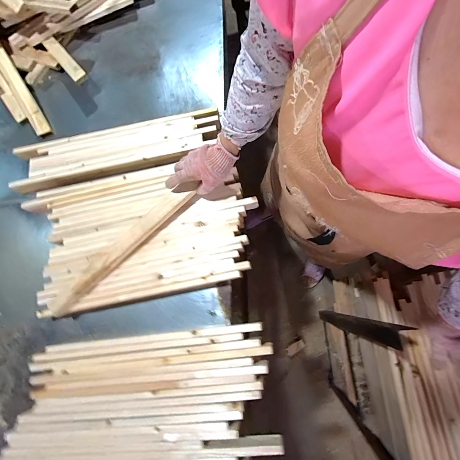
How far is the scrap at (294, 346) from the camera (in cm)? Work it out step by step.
Edge pixels: (287, 354), (304, 341)
Actual size: about 9.9 cm
Size in pixels = sqrt((304 - 287)^2 + (354 - 341)^2) = 21 px
Focal length: about 240 px
Distance = focal length * actual size / size in pixels = 240 * 9.9 / 21 = 113.1 cm
